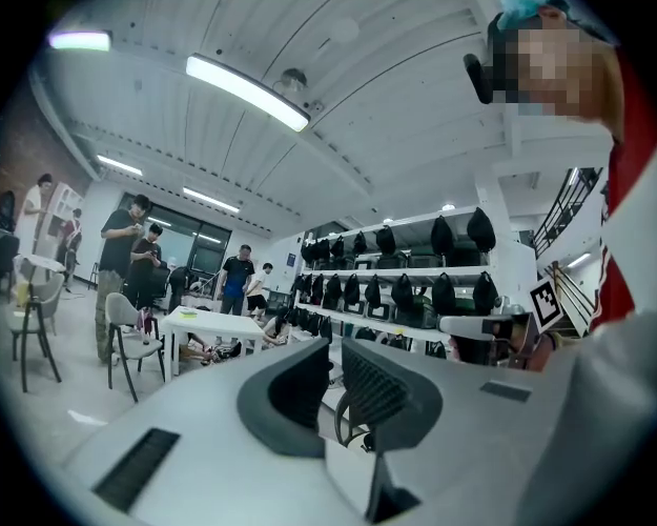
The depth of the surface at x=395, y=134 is 4.4ft.
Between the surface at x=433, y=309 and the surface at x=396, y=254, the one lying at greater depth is the surface at x=396, y=254.
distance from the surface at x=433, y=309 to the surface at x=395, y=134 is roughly 5.8ft
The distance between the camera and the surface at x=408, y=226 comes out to 4.0ft.
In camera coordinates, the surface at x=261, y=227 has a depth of 15.6ft.
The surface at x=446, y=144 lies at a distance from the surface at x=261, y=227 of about 16.1ft.
